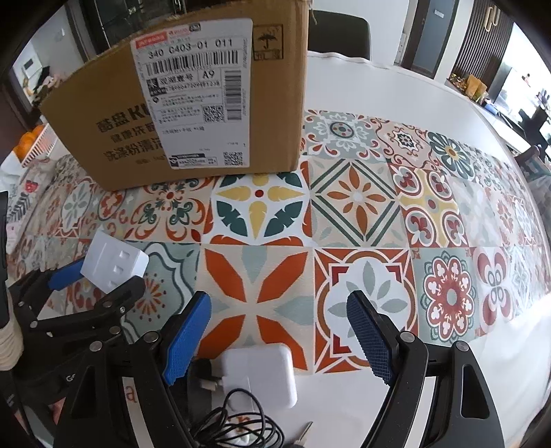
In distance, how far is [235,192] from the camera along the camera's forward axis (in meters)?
0.19

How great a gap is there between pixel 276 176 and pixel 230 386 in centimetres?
17.7

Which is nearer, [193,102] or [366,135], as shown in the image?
[193,102]

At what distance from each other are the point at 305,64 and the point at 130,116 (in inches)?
5.08

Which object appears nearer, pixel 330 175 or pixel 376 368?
pixel 376 368

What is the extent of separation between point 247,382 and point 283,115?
174 mm

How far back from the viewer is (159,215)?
7.20 inches

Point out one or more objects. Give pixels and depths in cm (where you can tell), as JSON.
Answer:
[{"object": "white power adapter", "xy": [261, 372], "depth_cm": 10.7}, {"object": "white table", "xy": [396, 90], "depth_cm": 28.9}, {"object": "coiled black cable", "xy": [237, 428]}, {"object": "tiled mat", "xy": [358, 196], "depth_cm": 18.6}]

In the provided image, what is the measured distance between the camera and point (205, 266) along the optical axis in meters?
0.16

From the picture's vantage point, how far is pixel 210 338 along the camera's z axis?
141 millimetres

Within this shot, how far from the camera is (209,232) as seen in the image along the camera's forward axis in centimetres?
17.5

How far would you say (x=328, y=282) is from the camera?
0.16 meters

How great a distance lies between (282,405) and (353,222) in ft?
0.50

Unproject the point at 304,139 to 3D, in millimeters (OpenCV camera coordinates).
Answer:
(29, -109, 218)

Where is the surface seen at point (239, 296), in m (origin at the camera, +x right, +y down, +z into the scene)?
(-0.029, 0.044, 0.154)

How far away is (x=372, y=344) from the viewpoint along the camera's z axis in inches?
3.12

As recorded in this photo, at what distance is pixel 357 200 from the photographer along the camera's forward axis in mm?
185

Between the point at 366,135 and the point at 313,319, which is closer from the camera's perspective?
the point at 313,319
